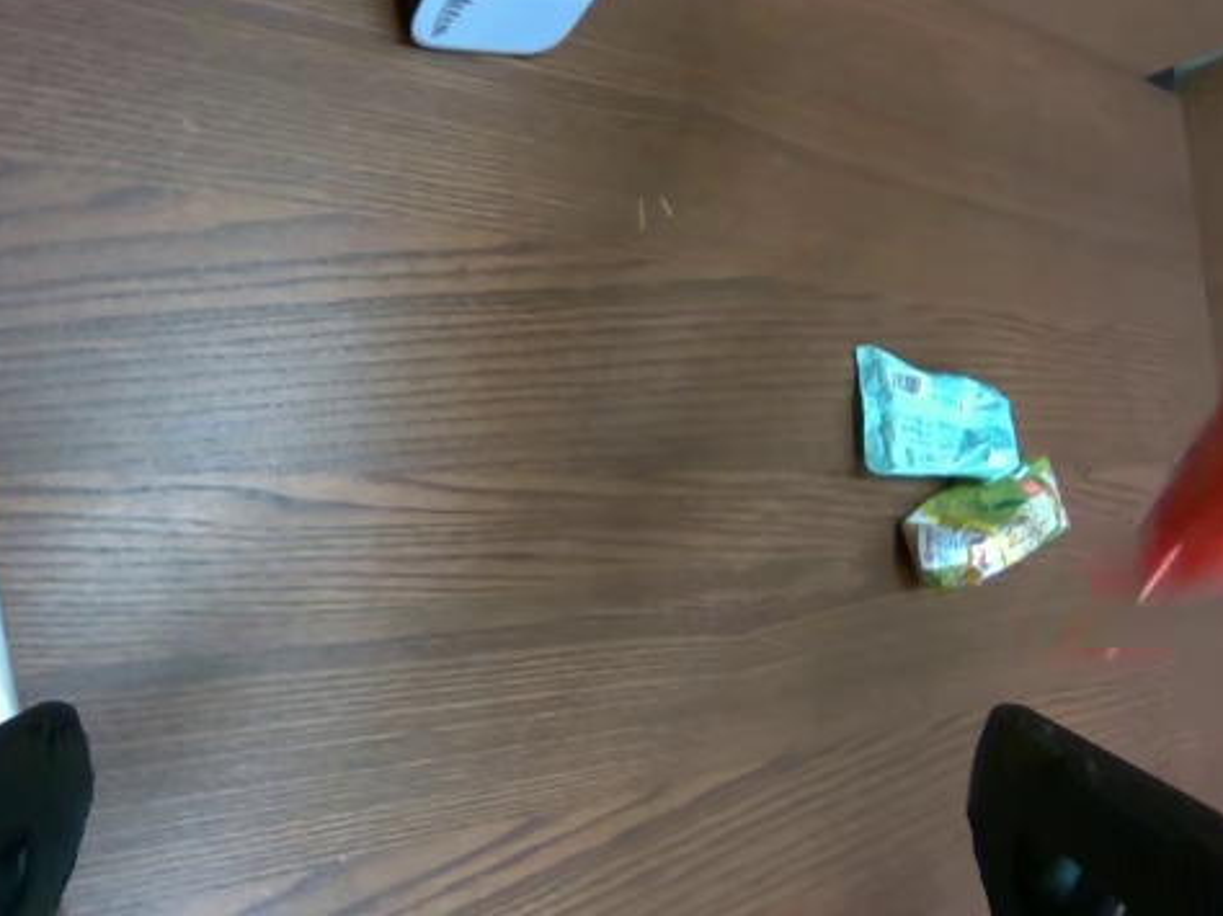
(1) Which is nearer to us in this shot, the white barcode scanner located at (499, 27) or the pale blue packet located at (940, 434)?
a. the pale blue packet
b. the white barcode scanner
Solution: b. the white barcode scanner
